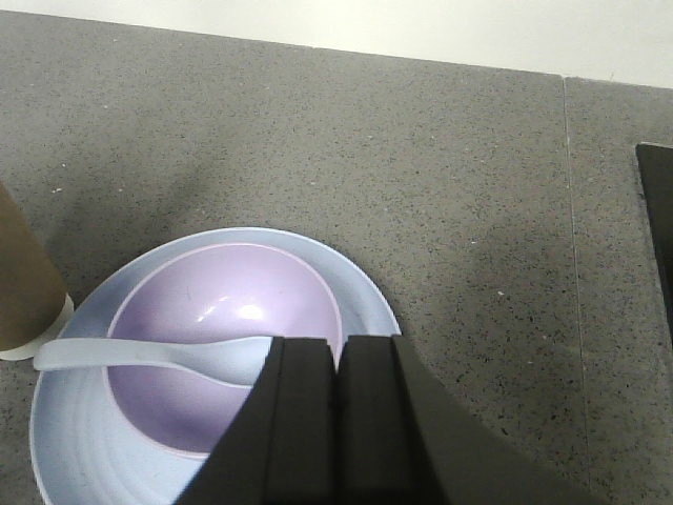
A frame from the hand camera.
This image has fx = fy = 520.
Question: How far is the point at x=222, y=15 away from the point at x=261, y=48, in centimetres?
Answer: I'd say 5.8 centimetres.

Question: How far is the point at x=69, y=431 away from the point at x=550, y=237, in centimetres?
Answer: I'd say 36.4 centimetres.

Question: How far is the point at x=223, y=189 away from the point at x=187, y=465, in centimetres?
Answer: I'd say 23.1 centimetres.

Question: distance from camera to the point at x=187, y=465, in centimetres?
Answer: 30.6 centimetres or so.

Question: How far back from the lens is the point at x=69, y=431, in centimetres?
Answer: Looks like 31.1 centimetres.

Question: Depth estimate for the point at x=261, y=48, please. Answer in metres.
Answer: I'd estimate 0.605 metres.

